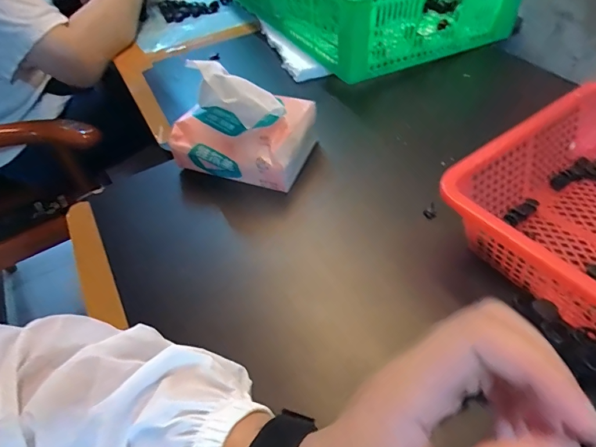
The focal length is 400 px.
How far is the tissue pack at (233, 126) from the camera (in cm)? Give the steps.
Edges: (176, 121), (310, 153)
Actual size ≈ 14.5 cm
Apparent size = √((310 − 176)² + (153 − 121)²) = 138 px
Distance = focal length × actual size / apparent size = 400 × 14.5 / 138 = 42.0 cm
